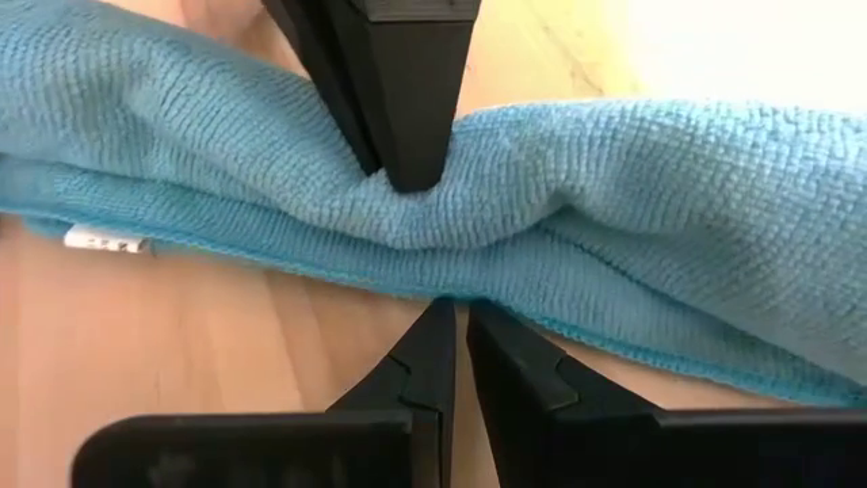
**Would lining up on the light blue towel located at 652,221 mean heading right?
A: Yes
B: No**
A: Yes

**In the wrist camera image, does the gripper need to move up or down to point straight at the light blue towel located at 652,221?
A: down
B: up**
B: up

